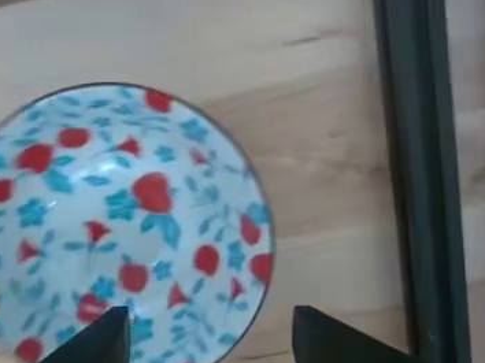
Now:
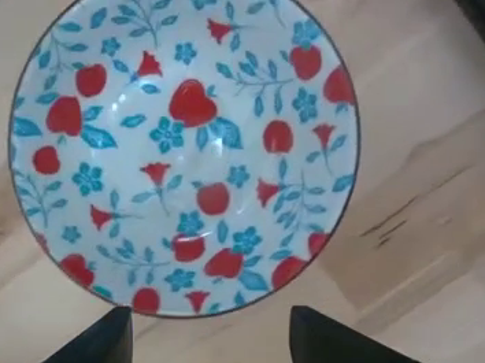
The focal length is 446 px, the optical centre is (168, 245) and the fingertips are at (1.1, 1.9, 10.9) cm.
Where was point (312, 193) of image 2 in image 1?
[205, 328]
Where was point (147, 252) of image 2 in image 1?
[54, 299]
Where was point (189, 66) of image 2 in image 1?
[164, 164]
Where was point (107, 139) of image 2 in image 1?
[66, 185]
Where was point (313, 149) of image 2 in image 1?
[224, 292]
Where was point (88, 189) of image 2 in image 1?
[28, 222]
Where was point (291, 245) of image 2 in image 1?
[167, 362]
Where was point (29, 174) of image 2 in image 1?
out of view
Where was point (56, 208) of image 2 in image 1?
out of view
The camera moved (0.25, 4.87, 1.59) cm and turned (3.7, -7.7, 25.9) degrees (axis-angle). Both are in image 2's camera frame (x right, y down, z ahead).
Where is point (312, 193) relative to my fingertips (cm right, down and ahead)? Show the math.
Same point in image 1: (205, 328)
Lens distortion: small
Without the rotation = (205, 328) rotated by (-3.7, 7.7, -25.9) degrees = (306, 321)
Shift in y = 321 − 193 = 128 px
Pixels from centre = 321 − 245 = 76 px
Depth = (focal length × move down − pixels from centre × move ahead) / shift = (446 × 4.87 − 76 × 1.59) / 128 = (2172.02 − 120.84) / 128 = 2051.18 / 128 = 16.0 cm
Right of the camera = (x − centre x) × depth / focal length = (312 − 168) × 16.0 / 446 = 5.2 cm
Down from the camera = (y − centre y) × depth / focal length = (193 − 245) × 16.0 / 446 = -1.9 cm
Offset = (right, down, depth) − fingertips = (5.2, -1.9, 16.0) − (1.1, 1.9, 10.9) = (4.1, -3.8, 5.1) cm
Would closing now pinch that exact spot? no
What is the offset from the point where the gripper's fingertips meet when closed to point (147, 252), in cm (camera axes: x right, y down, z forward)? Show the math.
Same point in image 1: (54, 299)
Lens distortion: small
Without the rotation = (54, 299) rotated by (-3.7, 7.7, -25.9) degrees = (154, 357)
Shift in y = 357 − 252 = 105 px
Pixels from centre = 357 − 245 = 112 px
Depth = (focal length × move down − pixels from centre × move ahead) / shift = (446 × 4.87 − 112 × 1.59) / 105 = (2172.02 − 178.08) / 105 = 1993.94 / 105 = 19.0 cm
Right of the camera = (x − centre x) × depth / focal length = (147 − 168) × 19.0 / 446 = -0.9 cm
Down from the camera = (y − centre y) × depth / focal length = (252 − 245) × 19.0 / 446 = 0.3 cm
Offset = (right, down, depth) − fingertips = (-0.9, 0.3, 19.0) − (1.1, 1.9, 10.9) = (-2.0, -1.6, 8.1) cm
Would closing now pinch that exact spot? no
